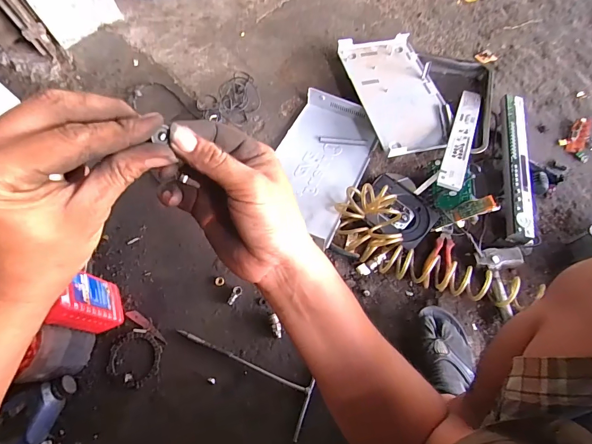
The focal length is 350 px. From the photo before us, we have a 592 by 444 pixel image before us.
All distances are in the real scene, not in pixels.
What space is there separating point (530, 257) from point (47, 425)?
107.7cm

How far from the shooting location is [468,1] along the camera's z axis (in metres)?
1.183

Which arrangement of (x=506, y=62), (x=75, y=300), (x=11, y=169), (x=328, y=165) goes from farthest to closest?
(x=506, y=62) → (x=328, y=165) → (x=75, y=300) → (x=11, y=169)

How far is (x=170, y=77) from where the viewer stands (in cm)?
106.4

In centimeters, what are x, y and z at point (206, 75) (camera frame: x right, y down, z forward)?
(-26.5, -43.9, 107.1)

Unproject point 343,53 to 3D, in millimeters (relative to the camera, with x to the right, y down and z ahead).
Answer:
(143, -494, 1026)

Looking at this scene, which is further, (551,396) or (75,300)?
(75,300)

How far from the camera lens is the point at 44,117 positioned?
0.209 m

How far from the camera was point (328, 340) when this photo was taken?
31.2 cm

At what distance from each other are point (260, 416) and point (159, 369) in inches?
9.35

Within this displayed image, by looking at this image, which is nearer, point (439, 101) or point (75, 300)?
point (75, 300)

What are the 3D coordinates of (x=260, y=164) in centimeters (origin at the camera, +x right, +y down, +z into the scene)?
(-2.7, -4.6, 28.1)

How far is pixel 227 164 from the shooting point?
25.2 cm

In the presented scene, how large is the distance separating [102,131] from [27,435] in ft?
2.471

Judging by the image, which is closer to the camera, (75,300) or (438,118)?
(75,300)

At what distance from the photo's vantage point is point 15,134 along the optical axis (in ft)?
0.664

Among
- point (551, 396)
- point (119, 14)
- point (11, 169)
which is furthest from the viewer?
point (119, 14)

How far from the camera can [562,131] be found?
92.0 cm

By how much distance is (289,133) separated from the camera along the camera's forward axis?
37.91 inches

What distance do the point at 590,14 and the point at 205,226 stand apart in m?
1.484

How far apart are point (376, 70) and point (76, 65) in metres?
0.914

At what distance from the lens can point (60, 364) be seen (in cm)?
71.2

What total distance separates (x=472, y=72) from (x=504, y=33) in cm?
26.3
